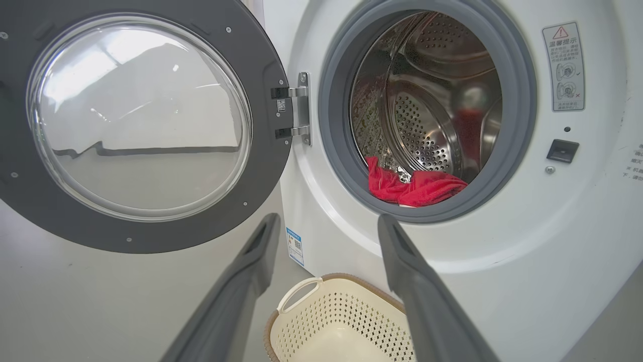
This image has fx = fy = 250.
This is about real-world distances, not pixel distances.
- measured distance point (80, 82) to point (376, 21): 0.393 m
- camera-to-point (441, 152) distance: 0.679 m
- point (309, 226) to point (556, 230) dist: 0.445 m
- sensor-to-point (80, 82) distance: 0.298 m
